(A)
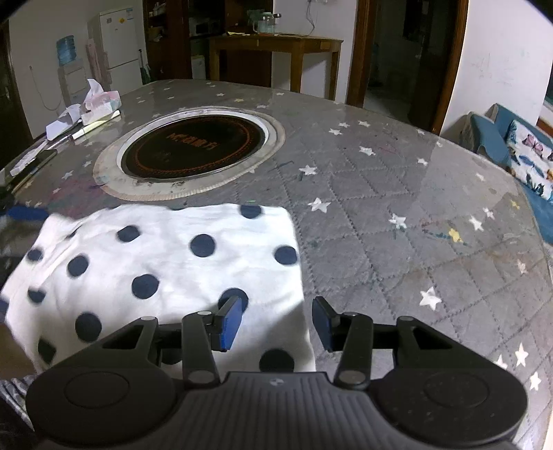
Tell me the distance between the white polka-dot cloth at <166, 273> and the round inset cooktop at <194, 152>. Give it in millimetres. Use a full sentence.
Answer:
The estimated distance from the round inset cooktop at <194, 152> to the white polka-dot cloth at <166, 273> is 255 millimetres.
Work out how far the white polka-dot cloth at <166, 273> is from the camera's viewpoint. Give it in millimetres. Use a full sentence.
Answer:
The white polka-dot cloth at <166, 273> sits 154 millimetres from the camera.
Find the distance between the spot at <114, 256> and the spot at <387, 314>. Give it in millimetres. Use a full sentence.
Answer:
From the spot at <114, 256> to the spot at <387, 314> it is 208 millimetres.
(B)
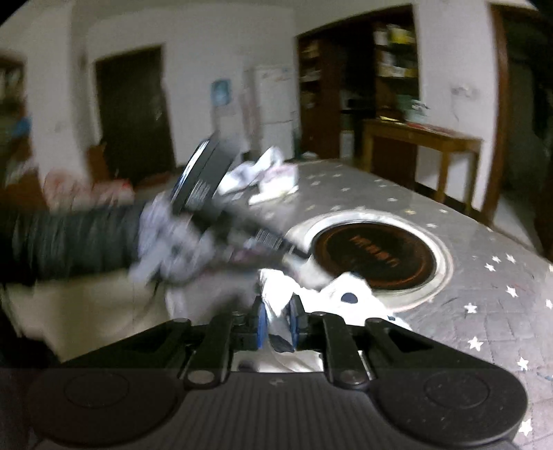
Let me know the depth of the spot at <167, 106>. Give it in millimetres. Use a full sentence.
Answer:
Along the camera's viewing axis, the spot at <167, 106> is 3039 millimetres out.
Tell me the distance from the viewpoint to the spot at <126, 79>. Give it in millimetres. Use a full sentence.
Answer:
The distance from the camera to the spot at <126, 79> is 2608 millimetres.
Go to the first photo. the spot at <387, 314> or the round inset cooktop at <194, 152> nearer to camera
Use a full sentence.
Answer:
Out of the spot at <387, 314> and the round inset cooktop at <194, 152>, closest to the camera is the spot at <387, 314>.
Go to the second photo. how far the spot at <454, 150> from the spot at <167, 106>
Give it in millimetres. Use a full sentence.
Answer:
The Euclidean distance from the spot at <454, 150> to the spot at <167, 106> measures 3459 millimetres.
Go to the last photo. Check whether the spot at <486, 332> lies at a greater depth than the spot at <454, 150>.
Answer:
No.
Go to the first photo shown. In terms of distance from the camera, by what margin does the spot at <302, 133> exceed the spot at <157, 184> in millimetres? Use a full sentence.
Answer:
The depth of the spot at <302, 133> exceeds that of the spot at <157, 184> by 96 millimetres.
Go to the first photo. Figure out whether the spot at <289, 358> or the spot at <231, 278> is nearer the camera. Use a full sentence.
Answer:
In the depth comparison of the spot at <231, 278> and the spot at <289, 358>, the closer one is the spot at <289, 358>.
